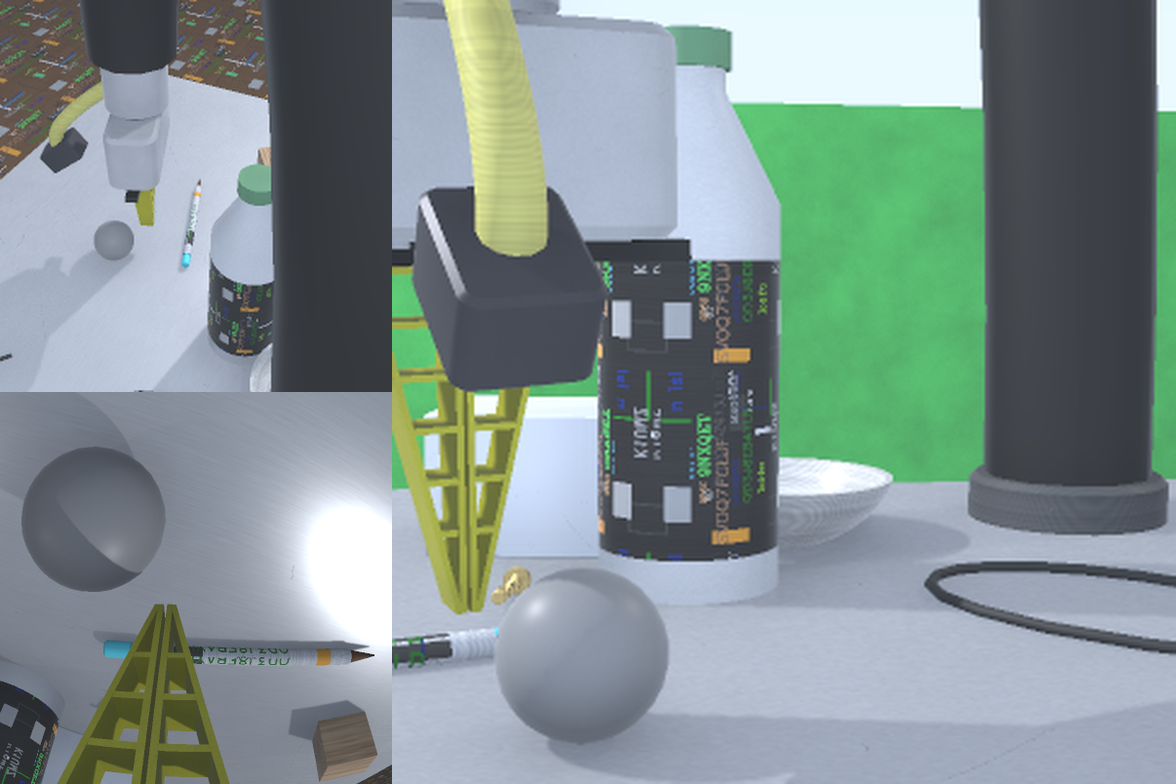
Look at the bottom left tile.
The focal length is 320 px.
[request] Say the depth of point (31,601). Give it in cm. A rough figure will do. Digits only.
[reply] 14
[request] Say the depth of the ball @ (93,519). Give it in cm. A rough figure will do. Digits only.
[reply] 7
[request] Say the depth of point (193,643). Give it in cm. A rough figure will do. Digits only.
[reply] 15
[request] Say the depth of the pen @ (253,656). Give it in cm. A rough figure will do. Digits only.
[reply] 15
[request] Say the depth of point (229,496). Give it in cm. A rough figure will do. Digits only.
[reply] 11
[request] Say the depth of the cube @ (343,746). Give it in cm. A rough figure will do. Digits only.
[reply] 18
